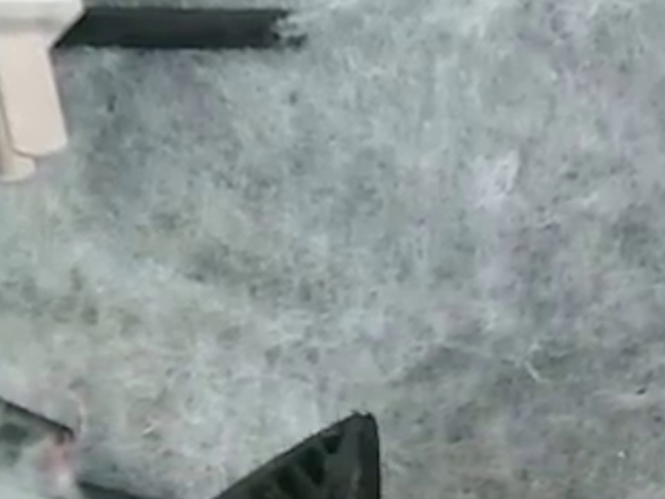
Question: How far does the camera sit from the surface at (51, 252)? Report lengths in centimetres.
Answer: 14.1 cm.

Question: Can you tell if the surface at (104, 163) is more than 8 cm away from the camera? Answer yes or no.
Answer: Yes.

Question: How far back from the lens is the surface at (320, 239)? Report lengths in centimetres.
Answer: 14.2 cm.

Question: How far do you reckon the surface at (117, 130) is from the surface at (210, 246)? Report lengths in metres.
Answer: 0.020 m.

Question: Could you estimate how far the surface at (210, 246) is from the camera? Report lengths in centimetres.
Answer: 14.1 cm.

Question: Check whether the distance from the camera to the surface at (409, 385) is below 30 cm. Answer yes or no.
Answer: Yes.

